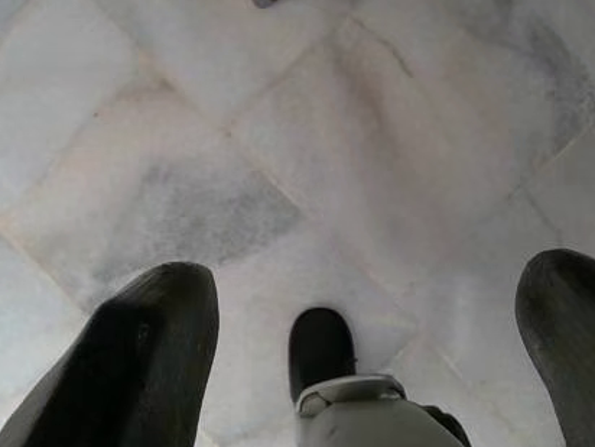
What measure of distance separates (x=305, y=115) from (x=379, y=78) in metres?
0.095

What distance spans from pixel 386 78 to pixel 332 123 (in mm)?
81

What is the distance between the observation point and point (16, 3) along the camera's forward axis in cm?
70.0

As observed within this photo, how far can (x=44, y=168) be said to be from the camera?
26.83 inches

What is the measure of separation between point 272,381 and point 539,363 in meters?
0.576

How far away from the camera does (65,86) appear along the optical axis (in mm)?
688

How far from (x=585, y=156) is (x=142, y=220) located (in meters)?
0.510

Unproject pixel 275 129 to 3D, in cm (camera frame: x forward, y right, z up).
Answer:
(67.4, -2.5, 10.6)

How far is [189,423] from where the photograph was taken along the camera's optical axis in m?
0.090

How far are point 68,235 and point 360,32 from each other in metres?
0.403

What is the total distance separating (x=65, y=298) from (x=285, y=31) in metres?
0.391

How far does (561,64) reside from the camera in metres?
0.671

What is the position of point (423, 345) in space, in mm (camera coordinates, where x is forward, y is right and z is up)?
(646, 141, -135)

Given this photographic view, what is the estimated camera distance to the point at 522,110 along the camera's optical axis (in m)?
0.668

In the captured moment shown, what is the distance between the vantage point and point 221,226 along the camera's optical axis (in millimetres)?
666

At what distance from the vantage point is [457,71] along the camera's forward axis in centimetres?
67.4

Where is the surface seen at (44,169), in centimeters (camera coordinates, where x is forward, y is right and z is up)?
(68.1, -28.6, 6.0)

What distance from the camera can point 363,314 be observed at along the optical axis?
25.65 inches
